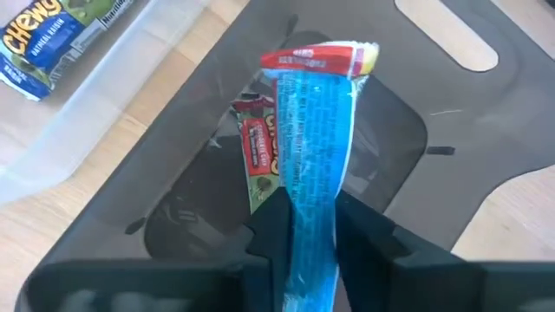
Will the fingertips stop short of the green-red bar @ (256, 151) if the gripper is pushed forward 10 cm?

No.

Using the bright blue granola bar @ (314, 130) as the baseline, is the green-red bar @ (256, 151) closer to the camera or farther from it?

Farther.

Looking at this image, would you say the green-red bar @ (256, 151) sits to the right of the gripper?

No.

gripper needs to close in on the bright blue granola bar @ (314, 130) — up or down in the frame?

Up.

